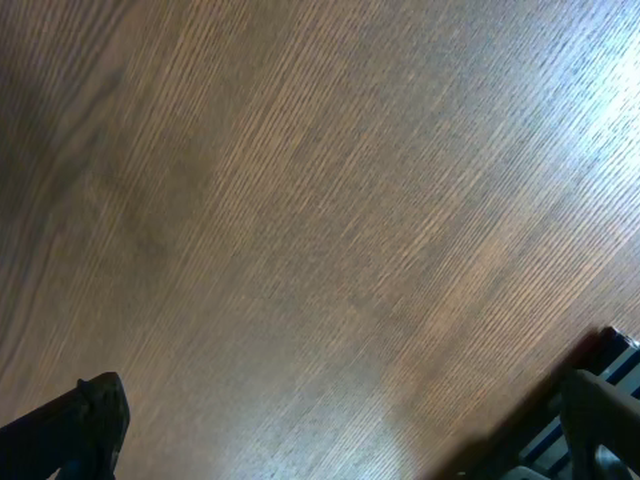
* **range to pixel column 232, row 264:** 268 mm
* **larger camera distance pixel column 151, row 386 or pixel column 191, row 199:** Pixel column 151, row 386
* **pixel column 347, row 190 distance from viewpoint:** 245 mm
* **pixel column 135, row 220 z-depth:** 262 mm
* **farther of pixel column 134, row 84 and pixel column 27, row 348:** Pixel column 27, row 348
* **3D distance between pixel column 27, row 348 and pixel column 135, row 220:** 133 mm
